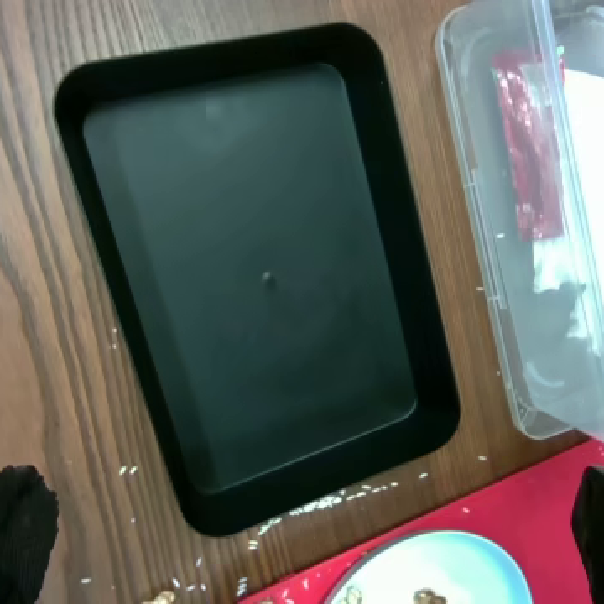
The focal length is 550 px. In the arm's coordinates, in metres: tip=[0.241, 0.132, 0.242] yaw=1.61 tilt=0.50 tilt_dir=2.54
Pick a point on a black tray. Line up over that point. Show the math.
Black tray: at (234, 145)
Going straight down, the gripper lands at: (185, 332)
Gap right in the image ≈ 0.030 m
Gap up in the image ≈ 0.117 m
Image right, in the arm's axes = (cos(yaw), sin(yaw)) = (cos(1.61), sin(1.61)) = (-0.039, 0.999)
Image up, in the arm's axes = (-sin(yaw), cos(yaw)) = (-0.999, -0.039)
Move = gap right × image right + gap up × image up = 0.030 × (-0.039, 0.999) + 0.117 × (-0.999, -0.039) = (-0.118, 0.025) m
Goal = tip + move = (0.241, 0.132) + (-0.118, 0.025) = (0.123, 0.157) m
Distance to move = √((-0.118)² + 0.025²) = 0.121 m
Lined up before the move (within 0.02 m)? 0.121 ≥ 0.02, so no
